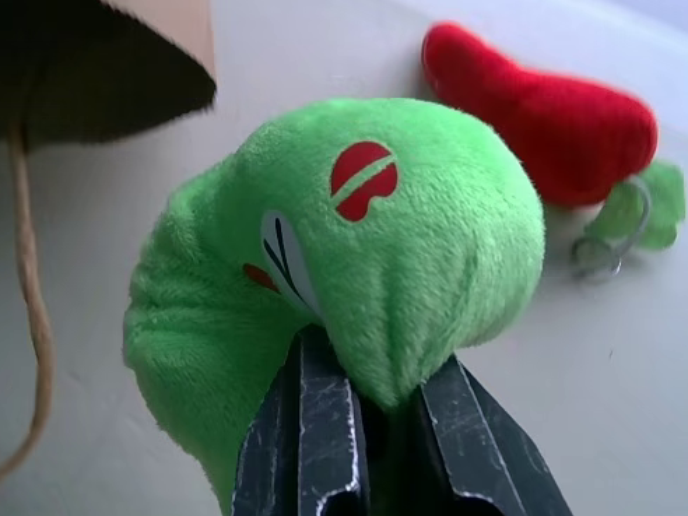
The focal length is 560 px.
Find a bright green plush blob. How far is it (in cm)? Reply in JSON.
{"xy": [411, 283], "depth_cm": 7.3}
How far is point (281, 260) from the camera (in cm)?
9.3
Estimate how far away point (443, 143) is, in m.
0.081
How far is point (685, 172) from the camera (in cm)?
21.4
